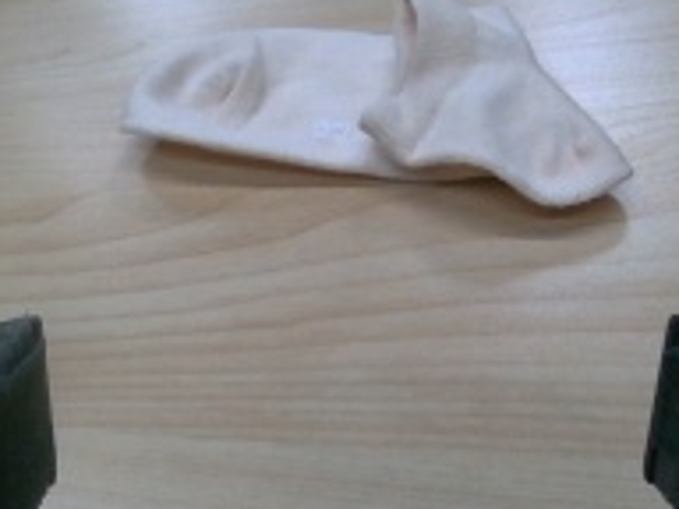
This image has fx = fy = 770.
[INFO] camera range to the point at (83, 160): 249 mm.
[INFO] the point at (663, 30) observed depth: 253 mm.
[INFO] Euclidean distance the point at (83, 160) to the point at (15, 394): 180 mm.
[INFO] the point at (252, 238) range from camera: 207 mm.
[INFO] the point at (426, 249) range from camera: 195 mm.
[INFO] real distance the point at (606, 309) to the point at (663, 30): 122 mm.
